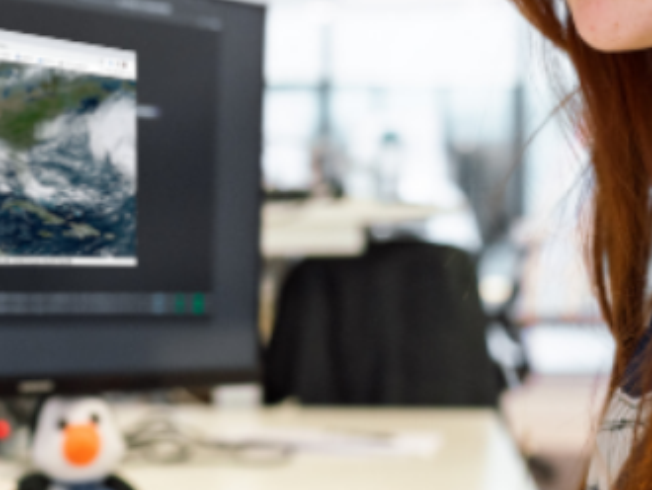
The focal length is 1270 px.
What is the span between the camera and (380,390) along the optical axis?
7.17ft

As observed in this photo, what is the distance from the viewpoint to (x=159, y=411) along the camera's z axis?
2039 mm

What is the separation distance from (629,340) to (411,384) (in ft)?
4.46

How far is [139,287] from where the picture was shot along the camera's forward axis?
3.73 feet

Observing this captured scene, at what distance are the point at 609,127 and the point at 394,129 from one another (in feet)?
32.1

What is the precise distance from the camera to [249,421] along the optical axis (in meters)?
2.00

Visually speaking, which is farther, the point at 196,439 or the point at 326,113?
the point at 326,113

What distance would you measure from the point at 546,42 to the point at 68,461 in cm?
52

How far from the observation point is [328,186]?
289 cm

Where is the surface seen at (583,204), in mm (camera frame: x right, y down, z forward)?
(185, -30, 943)

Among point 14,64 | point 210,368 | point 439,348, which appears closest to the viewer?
point 14,64

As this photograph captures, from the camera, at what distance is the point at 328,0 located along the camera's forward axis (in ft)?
31.6

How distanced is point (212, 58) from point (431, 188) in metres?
9.43

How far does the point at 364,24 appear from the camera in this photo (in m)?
10.6

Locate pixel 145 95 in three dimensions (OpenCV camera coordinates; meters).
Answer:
(-0.16, -0.13, 1.13)

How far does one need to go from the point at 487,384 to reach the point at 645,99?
4.32 feet

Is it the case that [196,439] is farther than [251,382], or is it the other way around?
[196,439]

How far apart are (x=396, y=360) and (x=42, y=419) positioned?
3.71ft

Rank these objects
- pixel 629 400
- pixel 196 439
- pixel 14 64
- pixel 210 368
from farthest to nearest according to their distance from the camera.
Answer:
pixel 196 439, pixel 210 368, pixel 14 64, pixel 629 400

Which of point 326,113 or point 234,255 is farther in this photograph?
point 326,113

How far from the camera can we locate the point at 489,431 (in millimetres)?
1936

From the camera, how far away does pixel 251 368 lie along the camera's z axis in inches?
49.1

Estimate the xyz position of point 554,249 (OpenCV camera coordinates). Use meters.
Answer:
(0.18, 0.00, 1.01)
